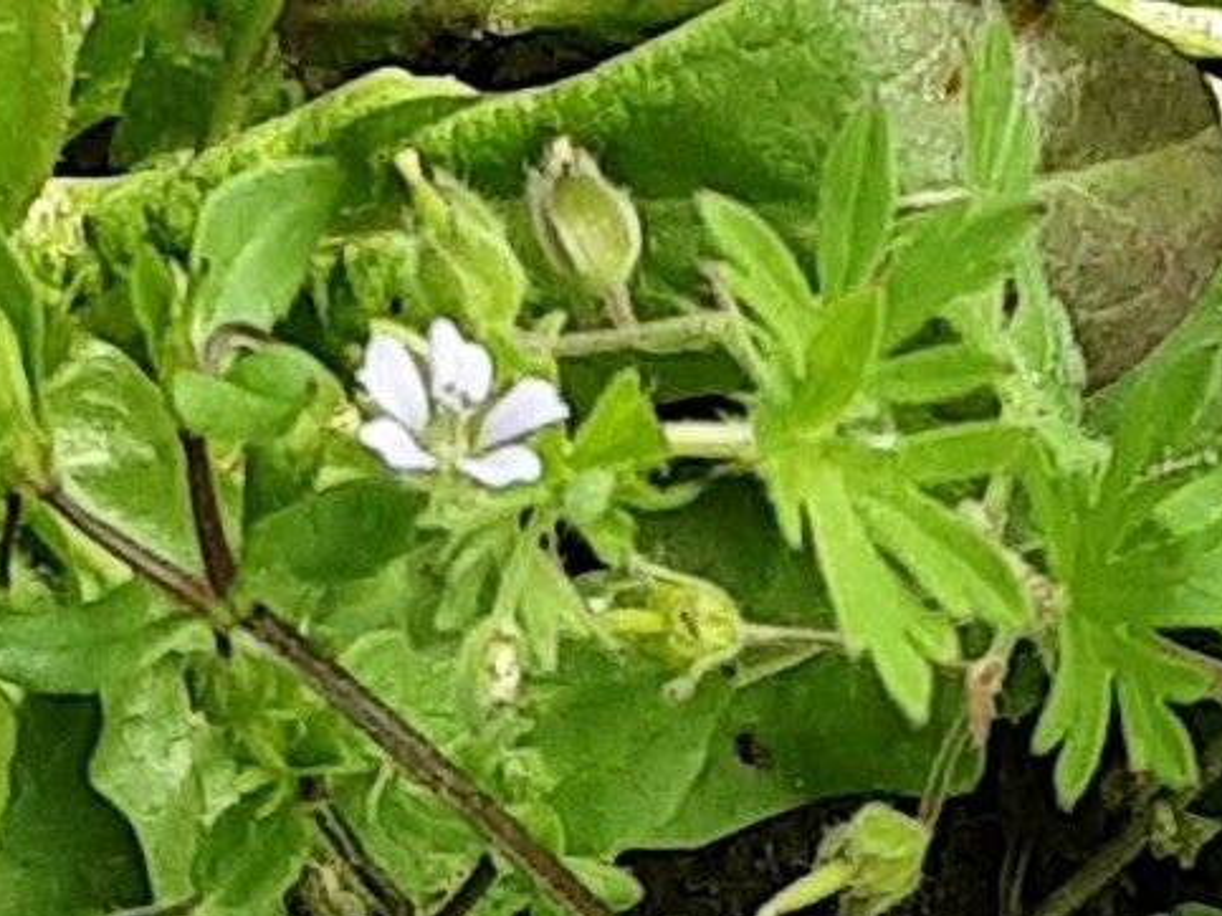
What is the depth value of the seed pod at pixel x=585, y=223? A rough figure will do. 22 centimeters
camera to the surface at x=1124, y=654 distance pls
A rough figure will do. 22 centimeters
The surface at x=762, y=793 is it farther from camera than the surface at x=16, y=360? yes
